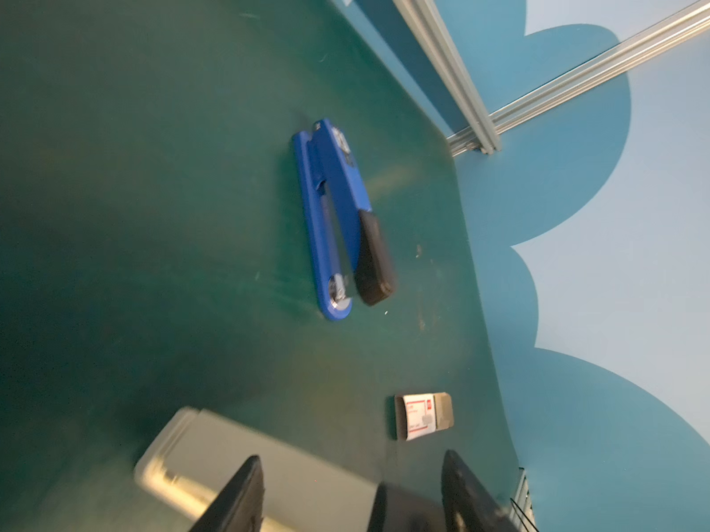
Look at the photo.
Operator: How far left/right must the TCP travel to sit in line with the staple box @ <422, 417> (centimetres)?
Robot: 7.5 centimetres to the right, approximately.
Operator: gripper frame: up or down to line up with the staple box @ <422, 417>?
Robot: Shift down.
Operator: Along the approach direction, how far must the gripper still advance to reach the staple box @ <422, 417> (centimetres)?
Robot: The staple box @ <422, 417> is 16.5 centimetres ahead.
